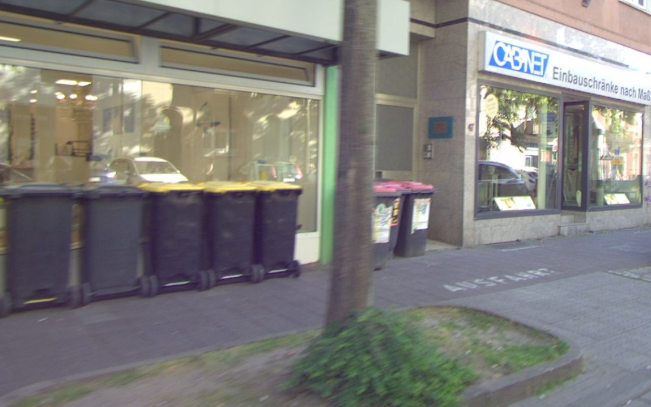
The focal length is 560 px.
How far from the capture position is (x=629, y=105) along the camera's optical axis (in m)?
12.7

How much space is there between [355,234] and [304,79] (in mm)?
2046

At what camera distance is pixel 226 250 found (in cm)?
610

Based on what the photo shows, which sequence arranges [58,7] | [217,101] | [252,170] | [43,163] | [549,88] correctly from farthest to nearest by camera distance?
[43,163]
[549,88]
[217,101]
[252,170]
[58,7]

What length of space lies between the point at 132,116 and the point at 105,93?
2.08m

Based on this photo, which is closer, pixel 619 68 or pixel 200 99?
pixel 200 99

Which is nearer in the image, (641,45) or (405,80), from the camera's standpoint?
(405,80)

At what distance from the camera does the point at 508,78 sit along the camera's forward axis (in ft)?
32.2

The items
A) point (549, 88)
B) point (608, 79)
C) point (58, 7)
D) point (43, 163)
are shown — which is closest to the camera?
point (58, 7)

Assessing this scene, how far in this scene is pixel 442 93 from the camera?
9.65 meters

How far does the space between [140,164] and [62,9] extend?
6.20 m

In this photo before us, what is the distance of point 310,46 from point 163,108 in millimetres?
5396

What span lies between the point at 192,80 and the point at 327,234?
2583mm

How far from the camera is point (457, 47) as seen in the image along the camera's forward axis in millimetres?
9356

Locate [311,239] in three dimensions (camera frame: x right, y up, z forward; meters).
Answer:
(-0.18, -0.45, 7.50)

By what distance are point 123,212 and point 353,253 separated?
295 centimetres

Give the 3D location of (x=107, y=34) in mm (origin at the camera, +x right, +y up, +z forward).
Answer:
(-2259, 1699, 5918)

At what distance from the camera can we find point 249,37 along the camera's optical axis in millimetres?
6533

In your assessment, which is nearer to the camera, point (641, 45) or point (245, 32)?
point (245, 32)

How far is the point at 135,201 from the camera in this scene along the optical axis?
5453mm

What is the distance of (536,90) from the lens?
10.4 m

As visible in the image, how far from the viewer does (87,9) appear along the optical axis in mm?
5425

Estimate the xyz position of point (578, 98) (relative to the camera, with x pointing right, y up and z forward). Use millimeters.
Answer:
(5534, 2204, 11891)
